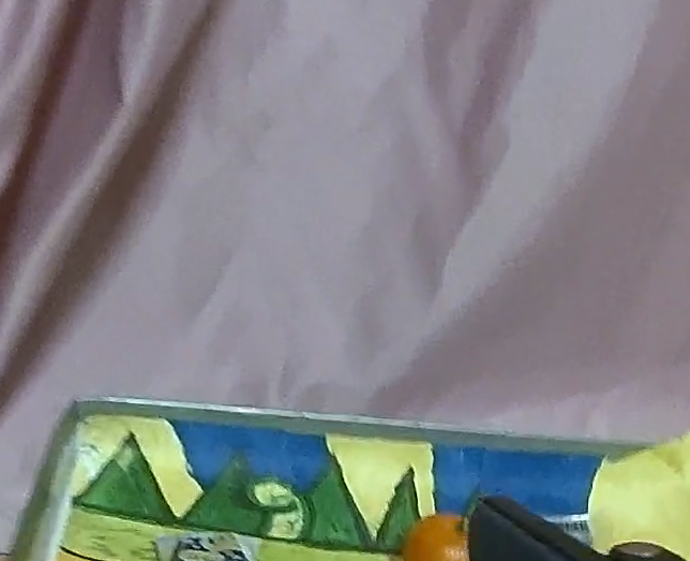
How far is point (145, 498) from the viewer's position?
13.15 inches

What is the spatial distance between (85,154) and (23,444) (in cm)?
15.3

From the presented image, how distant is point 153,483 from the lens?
0.342 meters

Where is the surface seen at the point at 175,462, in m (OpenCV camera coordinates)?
(-0.076, 0.083, 0.351)

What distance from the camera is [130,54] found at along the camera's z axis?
31.2cm

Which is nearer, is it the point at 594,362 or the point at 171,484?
the point at 171,484

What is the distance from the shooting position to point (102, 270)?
42.7cm

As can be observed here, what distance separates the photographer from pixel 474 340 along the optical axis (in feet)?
1.585

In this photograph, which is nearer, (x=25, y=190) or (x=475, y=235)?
(x=25, y=190)

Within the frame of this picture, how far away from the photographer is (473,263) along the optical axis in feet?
1.511

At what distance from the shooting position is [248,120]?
1.445 feet

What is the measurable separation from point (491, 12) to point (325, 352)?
0.714 feet

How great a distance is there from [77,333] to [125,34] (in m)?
0.179

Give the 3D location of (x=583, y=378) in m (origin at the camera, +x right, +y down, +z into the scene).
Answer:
(0.167, 0.066, 0.538)

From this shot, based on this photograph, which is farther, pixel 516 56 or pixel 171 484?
pixel 516 56

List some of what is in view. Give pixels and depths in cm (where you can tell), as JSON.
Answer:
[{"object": "small mandarin", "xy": [437, 548], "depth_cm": 31.0}, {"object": "shallow box", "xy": [33, 537], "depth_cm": 26.8}, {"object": "large pink satin cloth", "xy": [205, 1]}]

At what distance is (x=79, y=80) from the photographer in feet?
1.039

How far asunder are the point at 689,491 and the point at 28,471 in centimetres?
34.1
